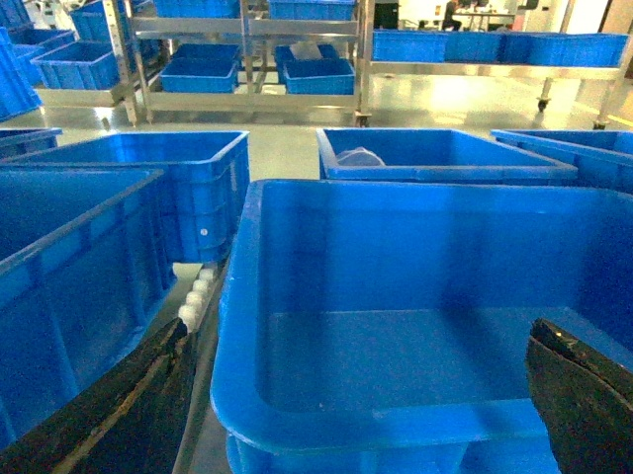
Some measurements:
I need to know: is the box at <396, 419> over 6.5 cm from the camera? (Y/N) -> Y
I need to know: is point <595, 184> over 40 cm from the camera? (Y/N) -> Y
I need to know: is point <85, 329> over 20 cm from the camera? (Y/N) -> Y
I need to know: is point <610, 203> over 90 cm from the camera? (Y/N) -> N
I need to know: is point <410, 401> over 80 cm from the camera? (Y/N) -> N
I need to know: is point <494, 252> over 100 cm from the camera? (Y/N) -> N
